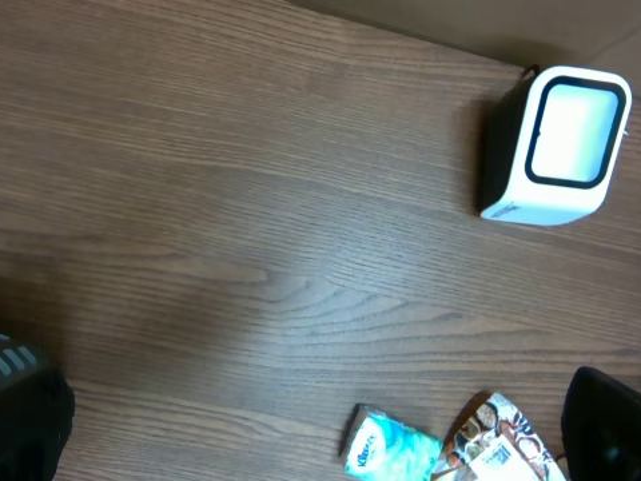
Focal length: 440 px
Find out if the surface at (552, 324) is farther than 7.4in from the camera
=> Yes.
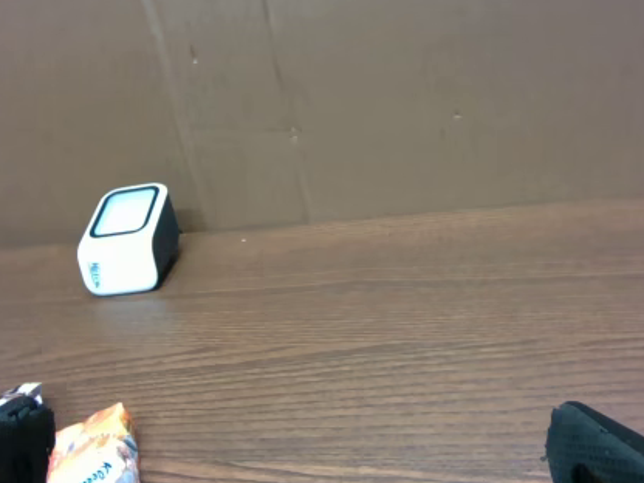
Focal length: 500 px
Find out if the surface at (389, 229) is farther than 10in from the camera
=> Yes.
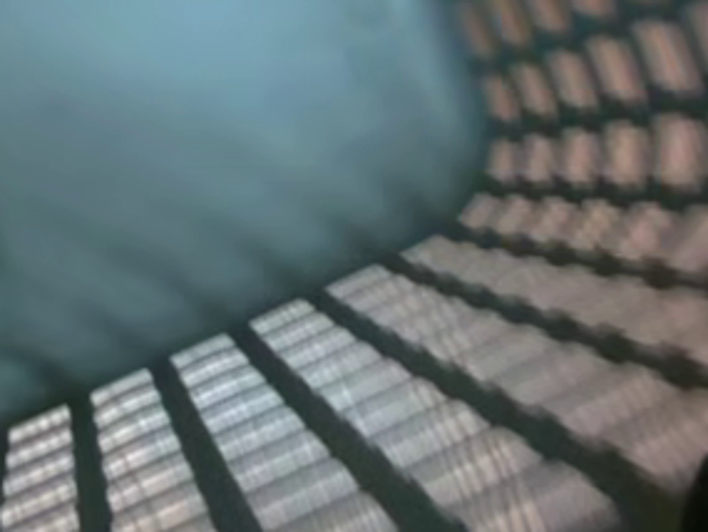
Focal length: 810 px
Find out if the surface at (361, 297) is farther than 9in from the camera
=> Yes.
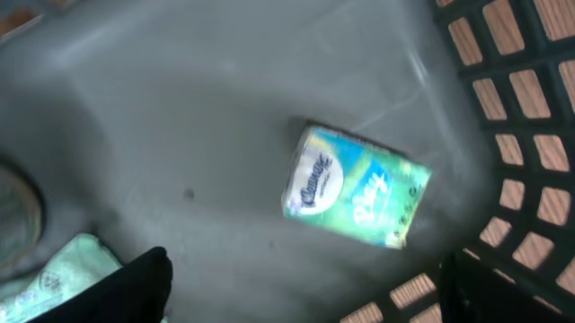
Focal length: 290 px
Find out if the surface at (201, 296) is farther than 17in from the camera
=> No.
